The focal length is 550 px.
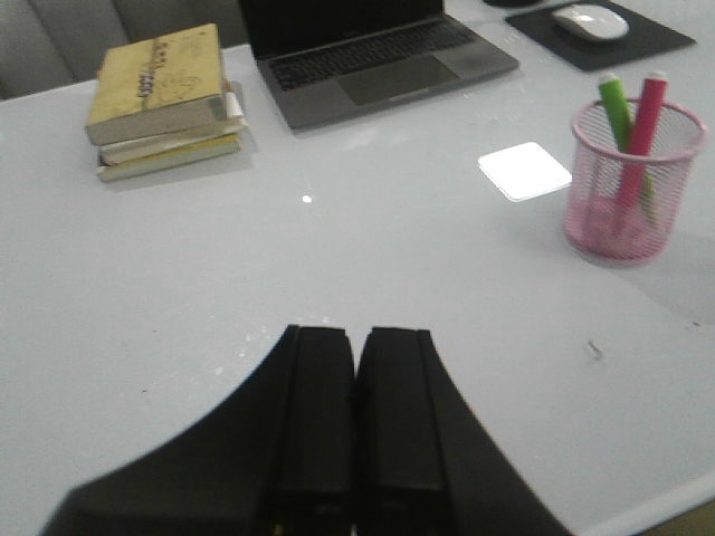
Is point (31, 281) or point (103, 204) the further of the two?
point (103, 204)

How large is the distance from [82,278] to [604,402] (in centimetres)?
42.9

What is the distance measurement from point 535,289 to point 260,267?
227 millimetres

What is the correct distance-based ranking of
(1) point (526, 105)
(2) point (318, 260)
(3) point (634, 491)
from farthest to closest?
(1) point (526, 105) → (2) point (318, 260) → (3) point (634, 491)

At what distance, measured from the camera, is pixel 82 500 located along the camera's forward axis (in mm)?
61

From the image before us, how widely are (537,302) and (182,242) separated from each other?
317 millimetres

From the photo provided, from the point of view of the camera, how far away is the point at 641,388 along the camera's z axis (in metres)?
0.352

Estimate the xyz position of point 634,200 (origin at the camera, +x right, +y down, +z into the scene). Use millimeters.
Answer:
(198, -31, 397)

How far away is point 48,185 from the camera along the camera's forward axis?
61.0 centimetres

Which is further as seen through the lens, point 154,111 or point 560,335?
point 154,111

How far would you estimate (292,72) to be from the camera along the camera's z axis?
0.738 metres

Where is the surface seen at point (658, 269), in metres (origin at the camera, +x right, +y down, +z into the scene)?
(0.231, 0.020, 0.426)

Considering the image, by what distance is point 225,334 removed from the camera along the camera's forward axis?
421mm

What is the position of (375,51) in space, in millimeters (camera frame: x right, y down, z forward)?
(24, -264, 758)

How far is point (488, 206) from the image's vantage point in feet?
1.655

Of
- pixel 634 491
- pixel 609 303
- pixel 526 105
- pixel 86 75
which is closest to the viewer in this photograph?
pixel 634 491

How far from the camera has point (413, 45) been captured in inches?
29.92

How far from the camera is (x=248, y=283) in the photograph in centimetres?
46.1

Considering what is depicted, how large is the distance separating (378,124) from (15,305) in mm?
403

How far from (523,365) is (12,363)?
1.244ft

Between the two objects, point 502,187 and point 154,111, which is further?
point 154,111

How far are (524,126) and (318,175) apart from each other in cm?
23.0

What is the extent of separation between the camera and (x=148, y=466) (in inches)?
2.70
